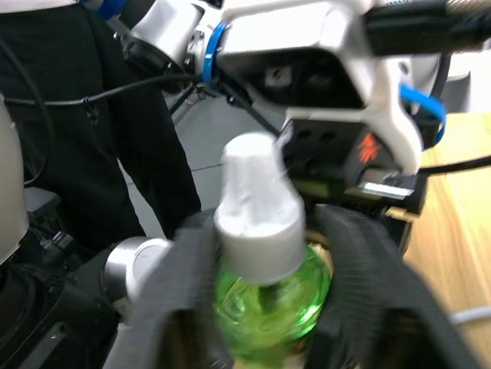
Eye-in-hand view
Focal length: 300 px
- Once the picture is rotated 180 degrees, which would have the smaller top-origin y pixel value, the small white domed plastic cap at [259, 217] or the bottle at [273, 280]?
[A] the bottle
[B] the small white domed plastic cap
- [A]
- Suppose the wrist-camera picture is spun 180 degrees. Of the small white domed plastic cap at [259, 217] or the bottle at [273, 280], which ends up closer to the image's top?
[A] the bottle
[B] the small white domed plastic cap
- [A]
